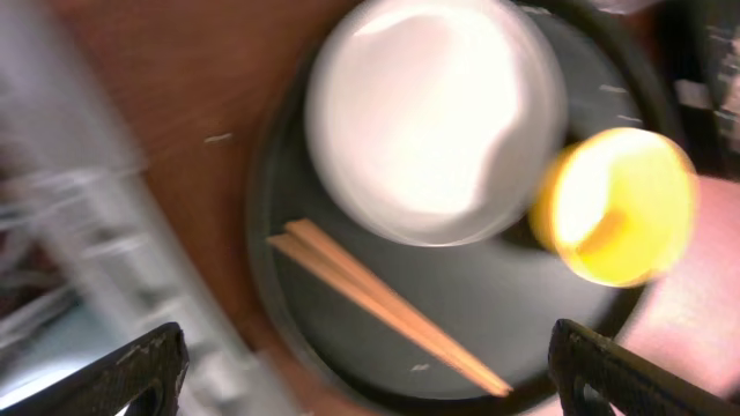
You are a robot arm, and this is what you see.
- depth to pixel x=139, y=65 (centimeters): 24.3
- range to pixel x=148, y=294 (centimeters): 20.3
- pixel x=286, y=79 observed depth (centimeters): 26.5
- farther item, pixel x=227, y=97 vs pixel x=517, y=282: pixel x=517, y=282
